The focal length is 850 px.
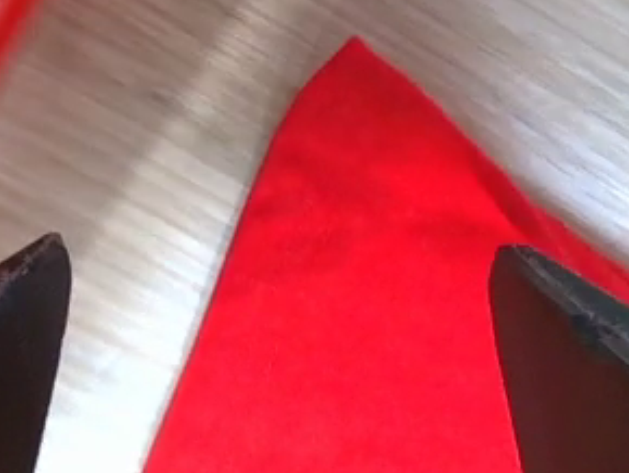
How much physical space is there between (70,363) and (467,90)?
0.115m

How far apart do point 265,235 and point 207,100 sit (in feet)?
0.109

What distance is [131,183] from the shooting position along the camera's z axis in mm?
190

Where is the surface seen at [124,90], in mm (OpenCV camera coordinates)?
(-41, -32, 182)

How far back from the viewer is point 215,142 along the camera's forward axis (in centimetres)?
18.6

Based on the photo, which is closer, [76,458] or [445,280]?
[445,280]

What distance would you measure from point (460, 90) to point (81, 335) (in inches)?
4.19

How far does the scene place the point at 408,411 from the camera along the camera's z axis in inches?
8.33

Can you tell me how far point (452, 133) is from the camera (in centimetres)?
18.4

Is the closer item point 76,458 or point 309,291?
point 309,291

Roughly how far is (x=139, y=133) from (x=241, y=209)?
2.8 centimetres

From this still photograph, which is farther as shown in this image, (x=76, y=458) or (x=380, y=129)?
(x=76, y=458)

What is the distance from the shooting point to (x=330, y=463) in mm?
218

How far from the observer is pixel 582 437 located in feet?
0.360

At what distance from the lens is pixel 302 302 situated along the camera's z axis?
200 mm

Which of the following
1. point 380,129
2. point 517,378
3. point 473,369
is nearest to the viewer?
point 517,378

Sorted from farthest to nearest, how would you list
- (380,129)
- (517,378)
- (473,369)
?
(473,369), (380,129), (517,378)

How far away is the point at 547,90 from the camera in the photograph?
0.180 meters

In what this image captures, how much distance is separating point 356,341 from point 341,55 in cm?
6.8

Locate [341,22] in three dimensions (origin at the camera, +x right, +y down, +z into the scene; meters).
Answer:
(0.006, -0.045, 0.175)

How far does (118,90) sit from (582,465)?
121 millimetres

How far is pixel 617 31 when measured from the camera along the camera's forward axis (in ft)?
0.572

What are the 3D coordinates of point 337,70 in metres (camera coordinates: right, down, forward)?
(0.005, -0.035, 0.179)
